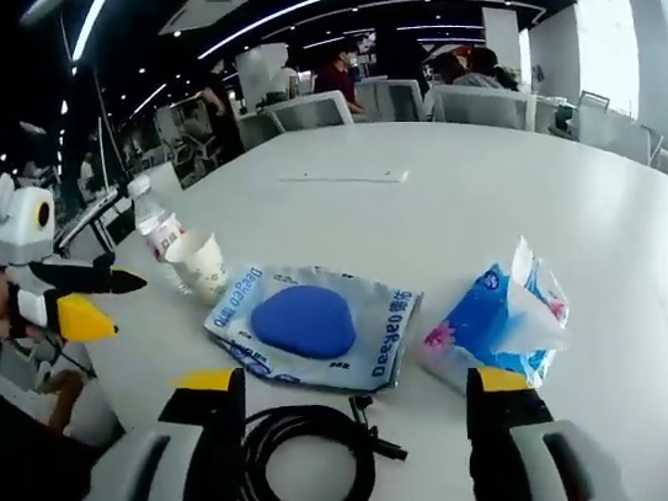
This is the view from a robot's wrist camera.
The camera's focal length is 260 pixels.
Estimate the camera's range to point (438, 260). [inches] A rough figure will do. approx. 12 inches
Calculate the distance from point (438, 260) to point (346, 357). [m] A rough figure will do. approx. 0.17 meters
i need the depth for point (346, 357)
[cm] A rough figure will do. approx. 22 centimeters
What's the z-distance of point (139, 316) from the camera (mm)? approx. 336 millimeters
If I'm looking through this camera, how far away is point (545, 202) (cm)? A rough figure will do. approx. 36 centimeters
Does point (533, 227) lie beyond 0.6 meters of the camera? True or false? false
